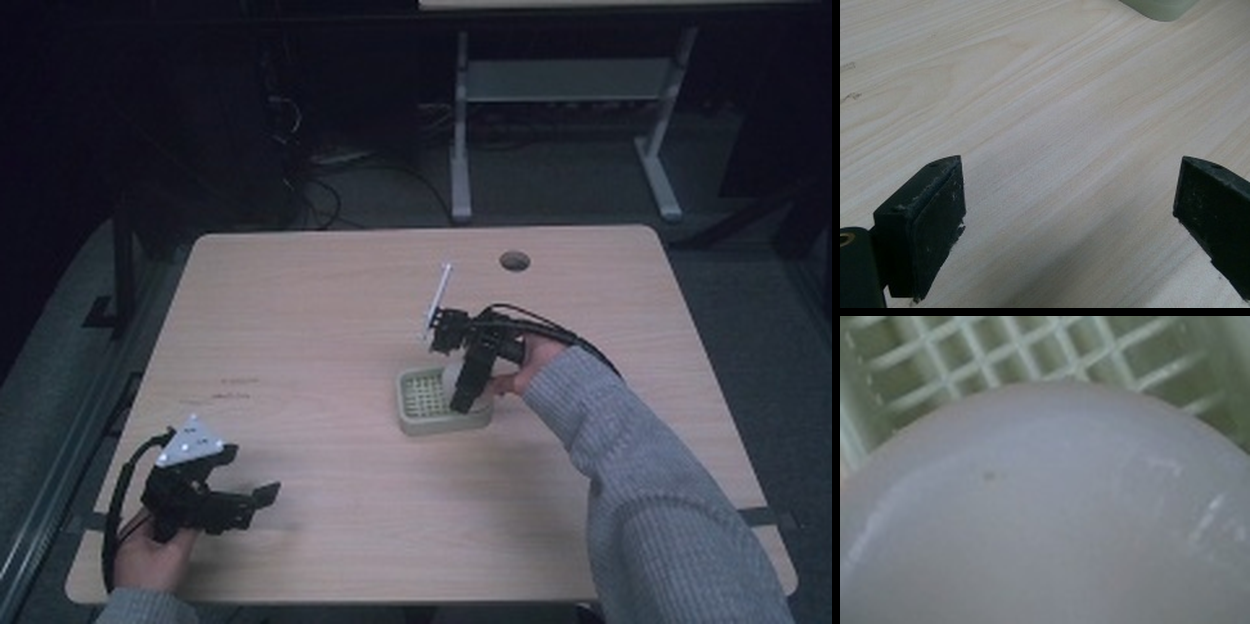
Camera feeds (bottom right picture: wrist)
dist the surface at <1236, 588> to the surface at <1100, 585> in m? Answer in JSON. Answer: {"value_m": 0.015}
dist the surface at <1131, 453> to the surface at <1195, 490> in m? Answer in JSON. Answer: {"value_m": 0.008}
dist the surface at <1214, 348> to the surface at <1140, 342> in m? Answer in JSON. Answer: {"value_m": 0.017}
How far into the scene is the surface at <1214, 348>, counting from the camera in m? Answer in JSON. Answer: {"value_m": 0.147}
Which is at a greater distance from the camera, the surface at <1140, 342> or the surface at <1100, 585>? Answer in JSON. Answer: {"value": "surface at <1140, 342>"}
